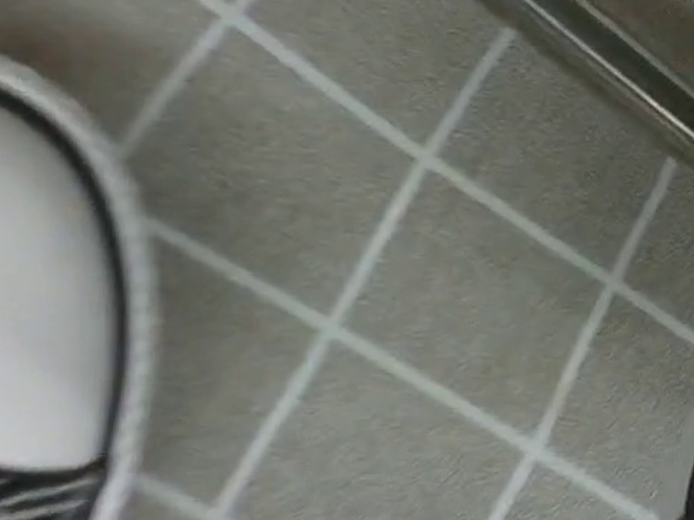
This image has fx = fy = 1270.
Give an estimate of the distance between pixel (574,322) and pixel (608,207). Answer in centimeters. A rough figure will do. 3 centimeters
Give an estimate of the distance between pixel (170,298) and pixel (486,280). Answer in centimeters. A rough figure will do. 6 centimeters
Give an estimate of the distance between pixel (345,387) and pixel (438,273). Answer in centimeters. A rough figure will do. 3 centimeters
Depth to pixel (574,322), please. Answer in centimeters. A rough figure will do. 26 centimeters
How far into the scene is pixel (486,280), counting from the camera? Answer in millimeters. 254 millimeters
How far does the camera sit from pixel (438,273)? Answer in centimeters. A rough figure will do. 25 centimeters
